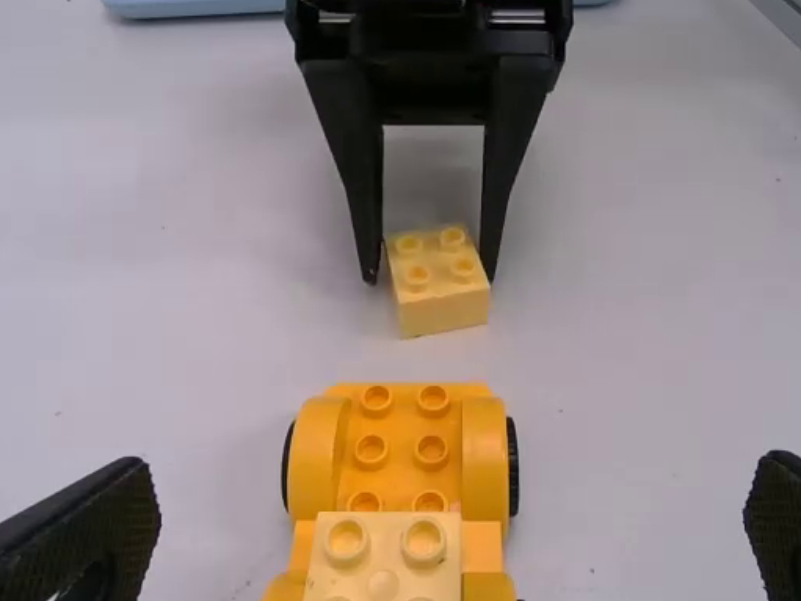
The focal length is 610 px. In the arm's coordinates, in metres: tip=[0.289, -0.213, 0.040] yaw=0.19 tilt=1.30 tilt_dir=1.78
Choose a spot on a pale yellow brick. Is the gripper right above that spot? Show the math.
Pale yellow brick: at (383, 584)
Where the gripper would land: (469, 591)
Gap right in the image ≈ -0.018 m
Gap up in the image ≈ 0.001 m
Image right, in the arm's axes = (cos(yaw), sin(yaw)) = (cos(0.19), sin(0.19)) = (0.982, 0.189)
Image up, in the arm's axes = (-sin(yaw), cos(yaw)) = (-0.189, 0.982)
Move = gap right × image right + gap up × image up = -0.018 × (0.982, 0.189) + 0.001 × (-0.189, 0.982) = (-0.018, -0.002) m
Target = tip + move = (0.289, -0.213) + (-0.018, -0.002) = (0.271, -0.215) m
Length of the move = √((-0.018)² + (-0.002)²) = 0.018 m
Lined up (within 0.02 m)? 0.018 < 0.02, so yes
